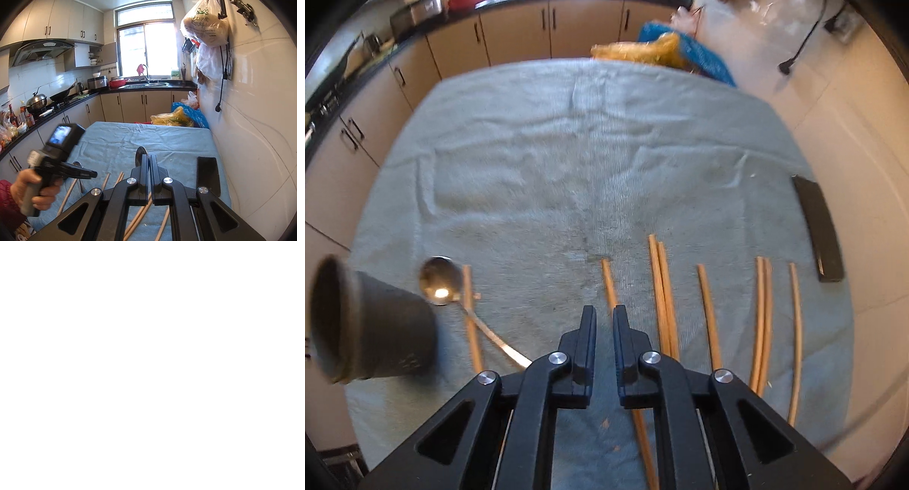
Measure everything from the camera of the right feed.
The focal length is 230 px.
(1) which is nearer, the wrinkled pale blue-grey towel @ (550, 158) or pixel (647, 269)
A. the wrinkled pale blue-grey towel @ (550, 158)
B. pixel (647, 269)
Solution: B
(2) Not the pixel distance, the real one: how far is the wrinkled pale blue-grey towel @ (550, 158) from the light wooden chopstick @ (471, 320)?
A. 16.9 cm
B. 10.3 cm
C. 27.7 cm
Solution: A
(3) The light wooden chopstick @ (471, 320) or pixel (484, 166), which one's closer?
A. the light wooden chopstick @ (471, 320)
B. pixel (484, 166)
Solution: A
(4) Which is the far one, pixel (453, 357) or pixel (496, 431)?
A. pixel (496, 431)
B. pixel (453, 357)
Solution: B
(5) how far pixel (496, 431) from pixel (484, 166)
A. 100.7 cm
B. 23.6 cm
C. 11.4 cm
D. 48.7 cm
Solution: B
(6) How far off is pixel (664, 308) from whoever took this picture?
A. 17.5 cm
B. 10.6 cm
C. 47.6 cm
D. 28.9 cm
Solution: A
